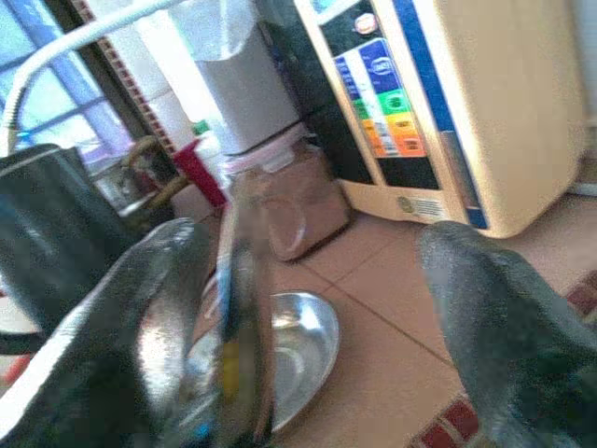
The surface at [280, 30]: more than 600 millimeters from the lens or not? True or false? False.
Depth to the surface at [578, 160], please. The depth is 32.0 centimeters.
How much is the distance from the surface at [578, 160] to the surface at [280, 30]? Straight line: 30.0 centimeters.
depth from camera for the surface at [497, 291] Somewhere near 6.8 centimeters.
